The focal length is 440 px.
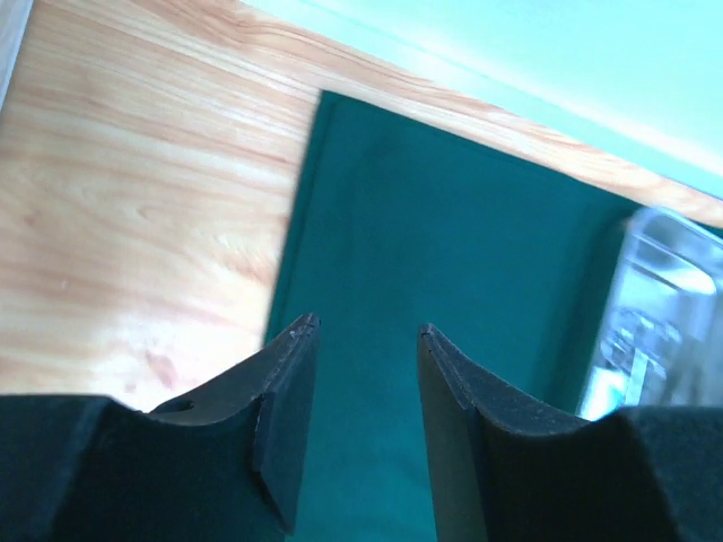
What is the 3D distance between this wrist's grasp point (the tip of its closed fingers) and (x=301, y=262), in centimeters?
15.0

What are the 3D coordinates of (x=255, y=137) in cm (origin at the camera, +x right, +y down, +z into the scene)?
(-7.3, -8.9, 28.4)

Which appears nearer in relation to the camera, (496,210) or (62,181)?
(62,181)

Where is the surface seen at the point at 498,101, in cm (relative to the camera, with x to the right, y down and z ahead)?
(10.1, -13.5, 34.0)

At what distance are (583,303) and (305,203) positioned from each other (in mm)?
237

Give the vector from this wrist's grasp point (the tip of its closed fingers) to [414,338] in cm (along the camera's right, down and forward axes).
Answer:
(3.3, 2.6, 16.4)

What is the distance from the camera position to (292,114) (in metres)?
0.29

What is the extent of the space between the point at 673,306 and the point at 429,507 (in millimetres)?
276

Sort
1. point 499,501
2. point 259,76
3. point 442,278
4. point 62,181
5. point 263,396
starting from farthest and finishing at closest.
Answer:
point 442,278 > point 259,76 > point 62,181 > point 263,396 > point 499,501

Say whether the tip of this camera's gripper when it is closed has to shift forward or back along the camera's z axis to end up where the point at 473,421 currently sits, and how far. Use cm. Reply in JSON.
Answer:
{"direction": "back", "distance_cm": 8.0}

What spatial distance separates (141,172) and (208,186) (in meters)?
0.04

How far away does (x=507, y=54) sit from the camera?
0.31 meters

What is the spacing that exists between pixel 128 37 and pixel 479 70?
23.9 cm

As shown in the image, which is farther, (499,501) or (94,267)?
(94,267)

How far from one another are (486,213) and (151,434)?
1.040 ft

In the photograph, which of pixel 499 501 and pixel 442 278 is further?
pixel 442 278

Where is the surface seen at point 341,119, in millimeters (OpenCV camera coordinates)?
(-18, -107, 301)

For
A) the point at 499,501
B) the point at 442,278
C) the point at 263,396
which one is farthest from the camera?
the point at 442,278

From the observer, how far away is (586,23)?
0.27 meters

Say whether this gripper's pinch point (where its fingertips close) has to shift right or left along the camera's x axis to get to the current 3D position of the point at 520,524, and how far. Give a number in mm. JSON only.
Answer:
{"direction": "right", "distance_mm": 20}

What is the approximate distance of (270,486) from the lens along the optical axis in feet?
0.26

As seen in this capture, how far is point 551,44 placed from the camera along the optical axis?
0.958ft

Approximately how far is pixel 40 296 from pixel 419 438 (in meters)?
0.25

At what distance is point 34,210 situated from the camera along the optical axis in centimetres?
24.6

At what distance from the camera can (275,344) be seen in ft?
0.38

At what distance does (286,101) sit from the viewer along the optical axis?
290 millimetres

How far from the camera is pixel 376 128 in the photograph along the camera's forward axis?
1.012ft
